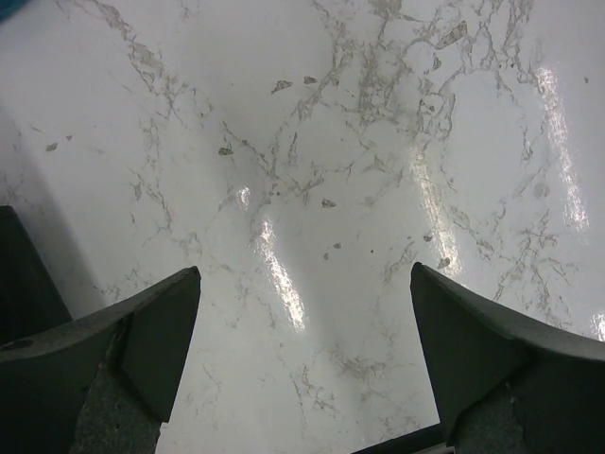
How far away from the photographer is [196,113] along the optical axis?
266 millimetres

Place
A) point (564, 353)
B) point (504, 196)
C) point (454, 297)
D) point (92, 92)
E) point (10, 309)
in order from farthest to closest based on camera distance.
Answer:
1. point (504, 196)
2. point (92, 92)
3. point (10, 309)
4. point (454, 297)
5. point (564, 353)

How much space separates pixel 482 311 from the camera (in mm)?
95

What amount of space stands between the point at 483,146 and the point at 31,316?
1.107 feet

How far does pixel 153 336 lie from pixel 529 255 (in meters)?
0.29

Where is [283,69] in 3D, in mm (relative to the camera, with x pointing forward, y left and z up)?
(262, 18, 113)

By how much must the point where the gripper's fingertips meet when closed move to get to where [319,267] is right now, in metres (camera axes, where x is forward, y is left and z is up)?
(0.142, -0.010, -0.012)

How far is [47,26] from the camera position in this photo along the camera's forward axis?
0.25 meters

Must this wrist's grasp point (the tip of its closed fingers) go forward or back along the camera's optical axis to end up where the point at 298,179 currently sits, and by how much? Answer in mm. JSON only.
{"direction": "forward", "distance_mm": 128}

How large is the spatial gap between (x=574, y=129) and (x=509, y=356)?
27.4 centimetres

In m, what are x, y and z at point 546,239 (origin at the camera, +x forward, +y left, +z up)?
(0.292, -0.190, -0.009)

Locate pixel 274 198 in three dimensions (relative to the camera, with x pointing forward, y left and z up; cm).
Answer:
(28.0, 2.5, 2.3)

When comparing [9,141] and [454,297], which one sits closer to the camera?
[454,297]

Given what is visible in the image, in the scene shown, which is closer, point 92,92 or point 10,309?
point 10,309

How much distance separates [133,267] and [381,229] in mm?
195

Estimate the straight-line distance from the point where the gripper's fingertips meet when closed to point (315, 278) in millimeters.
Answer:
145

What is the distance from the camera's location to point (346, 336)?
30.3cm

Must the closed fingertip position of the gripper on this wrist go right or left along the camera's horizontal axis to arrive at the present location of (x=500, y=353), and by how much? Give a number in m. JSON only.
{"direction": "right", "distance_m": 0.044}

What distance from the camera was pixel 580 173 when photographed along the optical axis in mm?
282

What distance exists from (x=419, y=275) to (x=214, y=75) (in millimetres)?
207

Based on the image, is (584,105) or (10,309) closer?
(10,309)

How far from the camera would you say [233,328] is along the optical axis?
11.78 inches

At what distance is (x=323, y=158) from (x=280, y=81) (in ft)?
0.20

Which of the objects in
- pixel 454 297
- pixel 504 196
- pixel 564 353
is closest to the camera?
pixel 564 353

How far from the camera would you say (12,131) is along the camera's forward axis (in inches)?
10.43

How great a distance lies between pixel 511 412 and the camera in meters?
0.08

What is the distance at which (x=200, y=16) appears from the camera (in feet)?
0.83
